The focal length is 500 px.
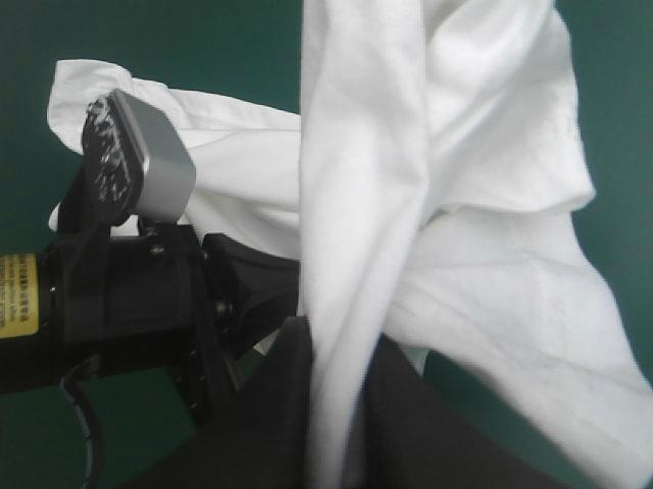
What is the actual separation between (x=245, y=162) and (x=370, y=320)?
0.231 metres

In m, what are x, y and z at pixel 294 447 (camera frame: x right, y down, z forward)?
(-0.004, 0.031, 0.069)

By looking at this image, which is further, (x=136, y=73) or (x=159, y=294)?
(x=136, y=73)

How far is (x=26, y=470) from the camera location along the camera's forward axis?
1.328ft

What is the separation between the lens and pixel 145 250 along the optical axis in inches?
7.85

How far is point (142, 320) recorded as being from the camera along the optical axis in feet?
0.627

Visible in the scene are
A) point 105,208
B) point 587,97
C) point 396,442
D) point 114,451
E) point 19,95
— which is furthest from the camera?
point 19,95

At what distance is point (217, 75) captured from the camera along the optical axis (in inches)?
14.66

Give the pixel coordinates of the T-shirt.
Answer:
[357,204]

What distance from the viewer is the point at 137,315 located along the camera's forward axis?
0.191m

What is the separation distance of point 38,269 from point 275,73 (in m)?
0.210

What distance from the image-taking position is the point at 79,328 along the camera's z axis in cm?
18.2

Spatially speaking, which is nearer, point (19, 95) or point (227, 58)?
point (227, 58)

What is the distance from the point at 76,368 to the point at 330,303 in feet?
0.442

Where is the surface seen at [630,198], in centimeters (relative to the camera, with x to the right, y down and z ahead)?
(14.0, -1.0, 23.4)

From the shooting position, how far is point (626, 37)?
0.246 metres

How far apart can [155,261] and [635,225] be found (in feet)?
0.691

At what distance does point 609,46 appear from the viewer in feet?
0.817
